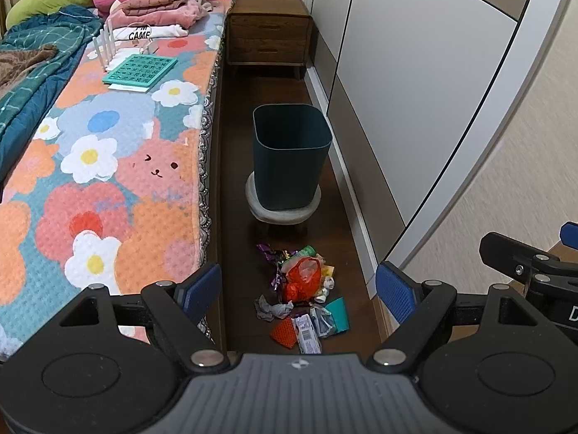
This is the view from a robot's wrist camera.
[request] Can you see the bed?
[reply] Yes.
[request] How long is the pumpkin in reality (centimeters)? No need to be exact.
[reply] No pumpkin in this image.
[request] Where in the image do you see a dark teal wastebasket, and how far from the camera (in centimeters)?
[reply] (291, 153), 83 centimeters
